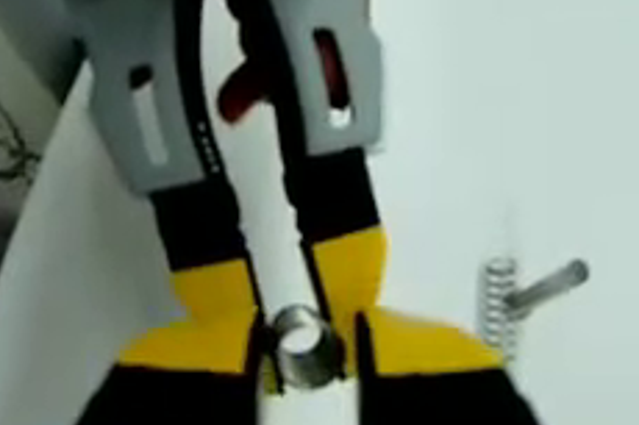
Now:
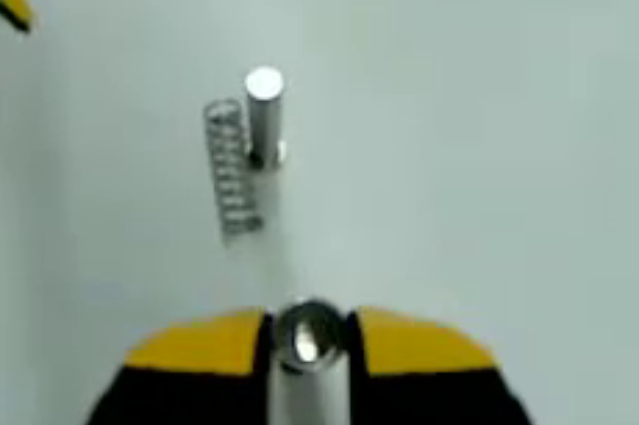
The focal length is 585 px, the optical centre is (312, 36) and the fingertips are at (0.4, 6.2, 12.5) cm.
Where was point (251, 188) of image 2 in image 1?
[509, 331]
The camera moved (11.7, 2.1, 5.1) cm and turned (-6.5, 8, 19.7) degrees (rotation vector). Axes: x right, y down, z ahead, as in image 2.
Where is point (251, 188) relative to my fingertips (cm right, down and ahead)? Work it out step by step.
Match in image 1: (509, 331)
Lens distortion: too large to triangulate
Estimated depth ≈ 22.1 cm
Right of the camera ≈ -2.4 cm
Down from the camera ≈ 5.9 cm
Offset = (right, down, depth) − fingertips = (-2.4, 5.9, 22.1) − (0.4, 6.2, 12.5) = (-2.8, -0.3, 9.6) cm
Would the fingertips close on that exact spot? no
